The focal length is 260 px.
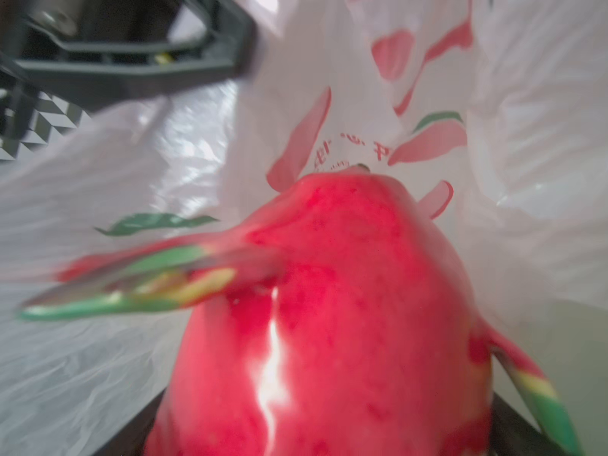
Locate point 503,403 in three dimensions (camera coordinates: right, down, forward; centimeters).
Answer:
(5.4, 4.5, 6.5)

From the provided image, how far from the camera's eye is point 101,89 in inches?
3.12

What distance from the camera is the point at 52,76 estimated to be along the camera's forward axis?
8.1 centimetres

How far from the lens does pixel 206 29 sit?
0.237ft

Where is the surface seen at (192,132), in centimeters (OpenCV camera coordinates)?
(-3.3, -2.7, 8.0)

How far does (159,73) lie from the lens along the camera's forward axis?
0.239ft

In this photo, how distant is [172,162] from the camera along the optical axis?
0.264ft

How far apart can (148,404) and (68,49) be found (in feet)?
0.311

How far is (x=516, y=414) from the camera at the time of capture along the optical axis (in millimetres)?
62

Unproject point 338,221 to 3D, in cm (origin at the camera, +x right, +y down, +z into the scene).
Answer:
(0.9, -0.1, 6.4)

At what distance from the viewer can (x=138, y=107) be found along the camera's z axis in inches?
3.12

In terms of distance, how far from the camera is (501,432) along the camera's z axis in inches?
2.35

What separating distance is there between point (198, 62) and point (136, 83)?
0.020 m

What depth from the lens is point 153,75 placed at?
0.073 meters
